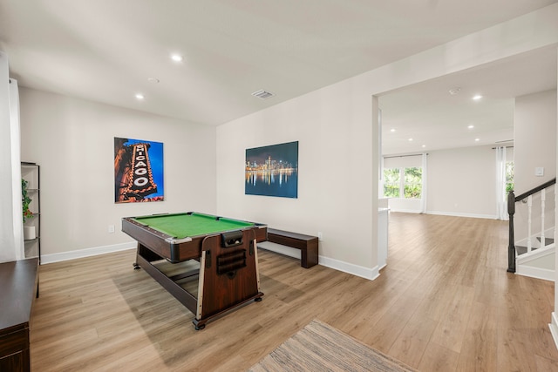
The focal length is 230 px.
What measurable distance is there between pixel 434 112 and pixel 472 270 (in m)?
2.87

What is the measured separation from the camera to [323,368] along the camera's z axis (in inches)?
61.3

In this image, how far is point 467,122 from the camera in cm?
520

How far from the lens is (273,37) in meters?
2.35

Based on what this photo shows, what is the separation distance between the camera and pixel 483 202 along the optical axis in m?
8.23

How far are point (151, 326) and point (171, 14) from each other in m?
2.73

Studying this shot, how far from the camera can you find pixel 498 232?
5.88 m

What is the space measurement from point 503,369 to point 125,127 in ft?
18.7

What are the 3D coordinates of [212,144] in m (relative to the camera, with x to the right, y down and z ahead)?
(-1.62, -1.02, 5.65)

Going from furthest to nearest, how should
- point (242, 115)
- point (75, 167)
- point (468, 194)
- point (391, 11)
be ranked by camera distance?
point (468, 194) > point (242, 115) > point (75, 167) > point (391, 11)

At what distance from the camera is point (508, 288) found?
2744mm

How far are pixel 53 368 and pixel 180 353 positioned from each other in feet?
2.70

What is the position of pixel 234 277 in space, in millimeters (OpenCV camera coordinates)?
(-438, 911, 2314)

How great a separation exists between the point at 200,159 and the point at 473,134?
732 cm

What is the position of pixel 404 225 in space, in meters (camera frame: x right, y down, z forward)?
(3.80, 1.19, 7.07)

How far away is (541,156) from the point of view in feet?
11.5

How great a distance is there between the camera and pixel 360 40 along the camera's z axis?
7.81 ft

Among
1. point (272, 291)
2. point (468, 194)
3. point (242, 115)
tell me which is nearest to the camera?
point (272, 291)

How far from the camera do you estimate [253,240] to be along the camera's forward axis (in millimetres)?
2471

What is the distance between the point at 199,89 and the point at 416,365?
397 cm

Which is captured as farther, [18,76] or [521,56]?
[18,76]

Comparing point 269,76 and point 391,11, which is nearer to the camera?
point 391,11

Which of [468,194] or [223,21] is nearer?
[223,21]
